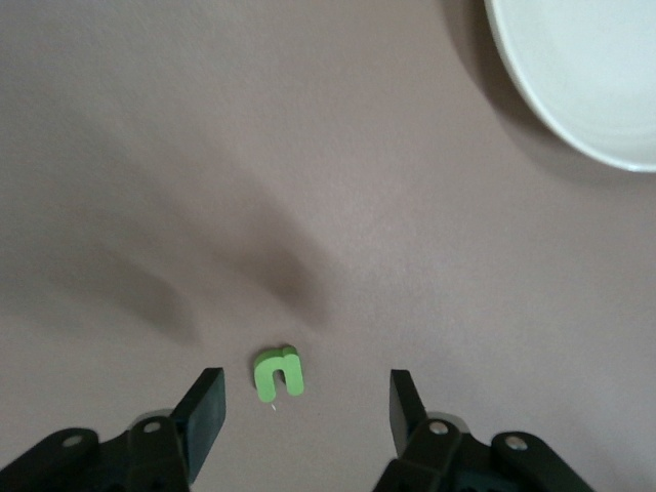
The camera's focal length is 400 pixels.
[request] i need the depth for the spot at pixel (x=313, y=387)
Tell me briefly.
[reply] Looks like 8.3 inches.
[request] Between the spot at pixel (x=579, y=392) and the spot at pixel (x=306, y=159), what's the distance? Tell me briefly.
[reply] My estimate is 8.9 inches.
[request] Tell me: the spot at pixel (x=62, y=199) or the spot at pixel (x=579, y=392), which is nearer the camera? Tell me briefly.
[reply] The spot at pixel (x=62, y=199).
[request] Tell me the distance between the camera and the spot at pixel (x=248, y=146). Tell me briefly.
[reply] 6.8 inches or so.
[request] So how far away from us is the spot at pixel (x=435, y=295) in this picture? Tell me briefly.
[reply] The depth is 8.3 inches.
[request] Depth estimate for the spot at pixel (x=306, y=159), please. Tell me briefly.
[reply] Roughly 7.1 inches.
